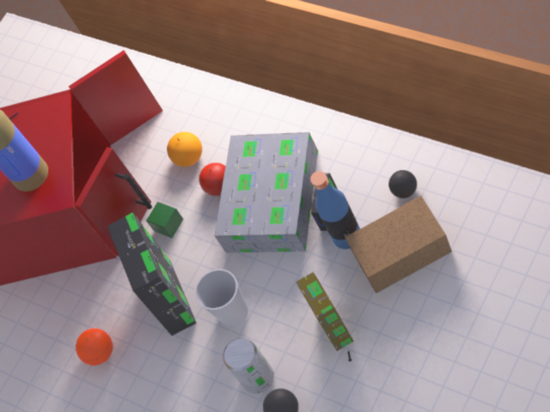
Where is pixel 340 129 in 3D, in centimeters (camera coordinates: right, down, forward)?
(13.7, -16.0, 270.8)

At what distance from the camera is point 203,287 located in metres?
2.510

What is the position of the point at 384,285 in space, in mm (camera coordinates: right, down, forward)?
(210, 152, 2489)

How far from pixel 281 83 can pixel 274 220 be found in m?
0.640

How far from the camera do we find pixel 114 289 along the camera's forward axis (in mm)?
2671

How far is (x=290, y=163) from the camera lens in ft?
8.561

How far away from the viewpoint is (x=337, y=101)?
304.7 cm

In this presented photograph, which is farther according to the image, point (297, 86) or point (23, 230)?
point (297, 86)

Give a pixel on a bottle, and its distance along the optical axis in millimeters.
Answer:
(333, 210), 2442 millimeters

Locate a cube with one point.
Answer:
(164, 220)

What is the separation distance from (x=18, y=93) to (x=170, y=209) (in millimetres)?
571

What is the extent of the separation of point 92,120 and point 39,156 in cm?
24.2

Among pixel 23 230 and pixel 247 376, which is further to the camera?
pixel 23 230

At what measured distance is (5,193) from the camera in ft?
8.485

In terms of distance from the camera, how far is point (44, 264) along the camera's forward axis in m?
2.701

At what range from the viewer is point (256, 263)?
2608 millimetres

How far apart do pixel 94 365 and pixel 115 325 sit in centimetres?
10.1

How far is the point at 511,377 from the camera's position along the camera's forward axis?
2344 millimetres

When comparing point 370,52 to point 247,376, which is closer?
point 247,376
